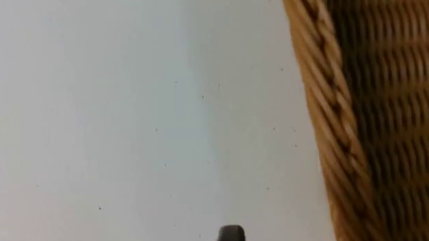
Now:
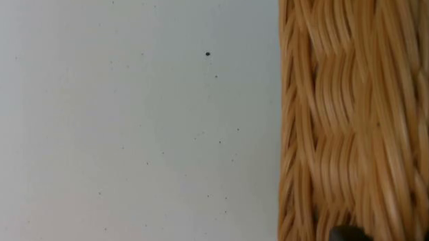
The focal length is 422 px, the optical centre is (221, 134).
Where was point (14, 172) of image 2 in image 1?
[72, 109]
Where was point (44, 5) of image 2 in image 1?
out of view
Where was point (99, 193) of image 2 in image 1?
[158, 127]
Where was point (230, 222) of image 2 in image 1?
[305, 155]
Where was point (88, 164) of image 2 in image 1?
[144, 98]
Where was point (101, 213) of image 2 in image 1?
[162, 148]
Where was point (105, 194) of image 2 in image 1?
[163, 128]
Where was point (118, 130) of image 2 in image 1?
[171, 62]
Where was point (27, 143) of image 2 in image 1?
[82, 80]
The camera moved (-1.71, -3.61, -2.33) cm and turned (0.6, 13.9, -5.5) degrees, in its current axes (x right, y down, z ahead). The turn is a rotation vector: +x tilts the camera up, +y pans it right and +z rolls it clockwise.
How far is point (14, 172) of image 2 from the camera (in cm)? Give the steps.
In image 1: (72, 109)
Lens distortion: small
Corrected for the turn = (72, 109) rotated by (-0.6, -13.9, 5.5) degrees = (-53, 89)
Disparity in y = 89 - 172 = -83 px
Pixels from centre = 89 - 134 = -45 px
Depth = (focal length * move down - pixels from centre * move ahead) / disparity = (422 * (-3.61) - (-45) * (-2.33)) / (-83) = (-1523.42 - 104.85) / (-83) = -1628.27 / (-83) = 19.6 cm
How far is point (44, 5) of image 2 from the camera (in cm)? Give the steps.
In image 1: out of view, so can't triangulate
Estimated depth ~ 20.9 cm
